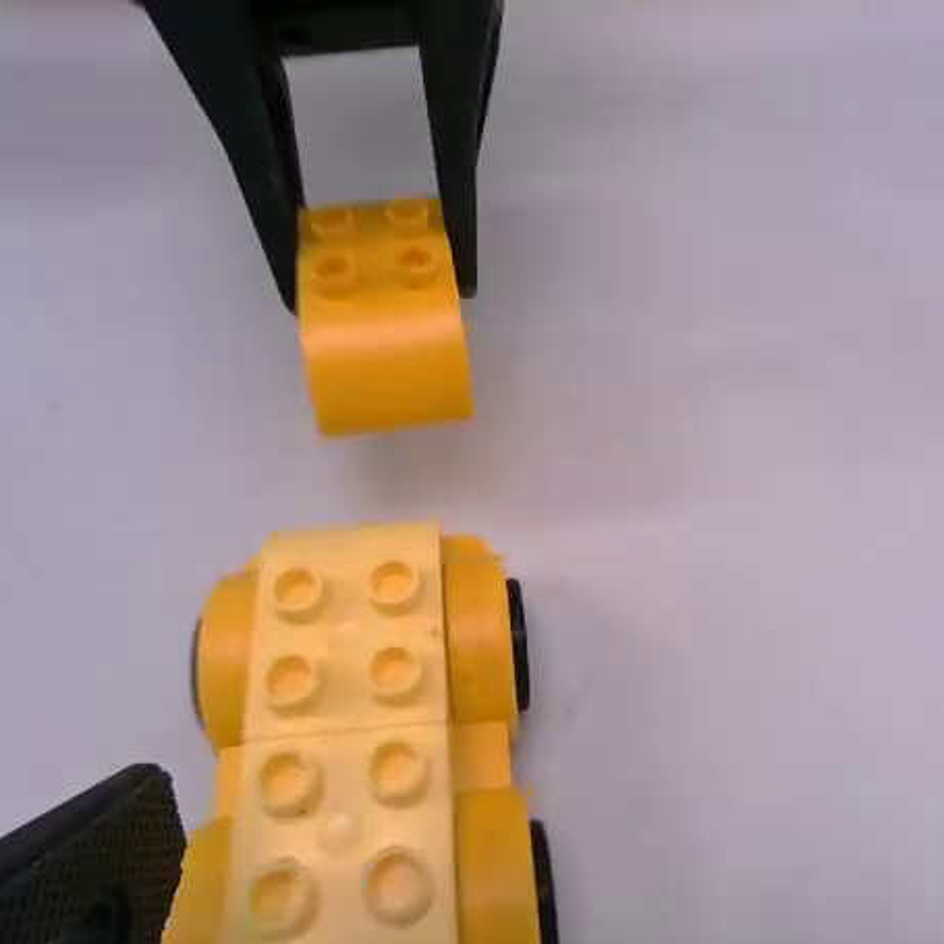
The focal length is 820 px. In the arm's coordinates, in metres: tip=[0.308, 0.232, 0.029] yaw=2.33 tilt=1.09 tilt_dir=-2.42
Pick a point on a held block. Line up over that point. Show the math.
Held block: pixel (380, 332)
Going straight down, the gripper lands at: (557, 880)
Offset right in the image ≈ -0.035 m
Offset up in the image ≈ 0.094 m
Image right, in the arm's axes = (cos(yaw), sin(yaw)) = (cos(2.33), sin(2.33)) = (-0.688, 0.725)
Image up, in the arm's axes = (-sin(yaw), cos(yaw)) = (-0.725, -0.688)
Move = offset right · image right + offset up · image up = -0.035 · (-0.688, 0.725) + 0.094 · (-0.725, -0.688) = (-0.044, -0.090) m
Target = tip + move = (0.308, 0.232) + (-0.044, -0.090) = (0.264, 0.142) m
Distance to move = √((-0.044)² + (-0.090)²) = 0.100 m
Already lined up (within 0.02 m)? 0.100 ≥ 0.02, so no
